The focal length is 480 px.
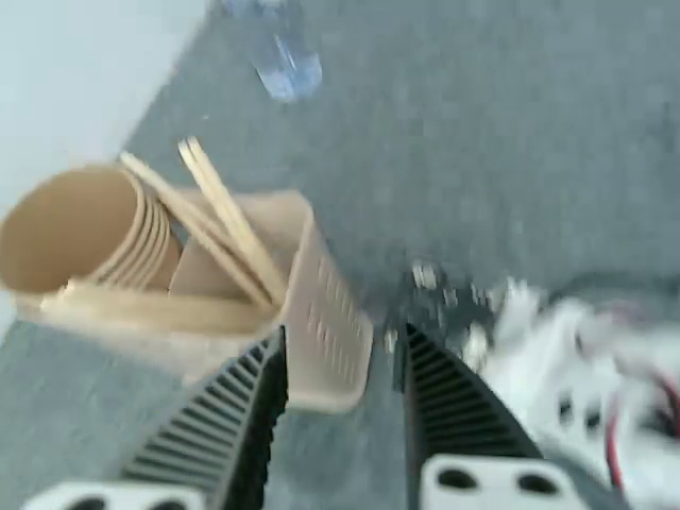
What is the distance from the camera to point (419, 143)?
1.342ft

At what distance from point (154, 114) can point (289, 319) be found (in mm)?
411

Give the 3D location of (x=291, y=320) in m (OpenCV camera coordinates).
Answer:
(-0.020, 0.027, 0.203)

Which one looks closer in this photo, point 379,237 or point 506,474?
point 506,474

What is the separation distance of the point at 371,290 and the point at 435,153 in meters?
0.133

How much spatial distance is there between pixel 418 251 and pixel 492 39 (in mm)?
234

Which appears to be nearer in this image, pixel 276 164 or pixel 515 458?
pixel 515 458

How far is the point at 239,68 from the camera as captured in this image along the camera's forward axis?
0.525m

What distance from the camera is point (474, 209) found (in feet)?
1.195

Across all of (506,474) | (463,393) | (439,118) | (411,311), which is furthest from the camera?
(439,118)

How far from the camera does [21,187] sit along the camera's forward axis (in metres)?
0.421

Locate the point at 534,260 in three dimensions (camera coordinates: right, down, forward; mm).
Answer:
(136, 3, 333)

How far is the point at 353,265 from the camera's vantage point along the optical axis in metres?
0.367

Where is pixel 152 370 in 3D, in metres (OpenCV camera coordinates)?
(-0.142, 0.087, 0.367)

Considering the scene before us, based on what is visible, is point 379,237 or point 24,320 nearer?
point 379,237

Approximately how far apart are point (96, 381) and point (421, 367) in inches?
13.72

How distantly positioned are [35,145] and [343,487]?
386 mm

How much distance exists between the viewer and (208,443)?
8.5cm

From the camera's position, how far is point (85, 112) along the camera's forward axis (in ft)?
1.528

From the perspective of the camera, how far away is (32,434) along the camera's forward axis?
369 mm

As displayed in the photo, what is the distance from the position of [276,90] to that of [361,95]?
86 millimetres

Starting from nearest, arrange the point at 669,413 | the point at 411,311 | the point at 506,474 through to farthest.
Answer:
the point at 506,474
the point at 669,413
the point at 411,311

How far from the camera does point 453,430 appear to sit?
0.284ft
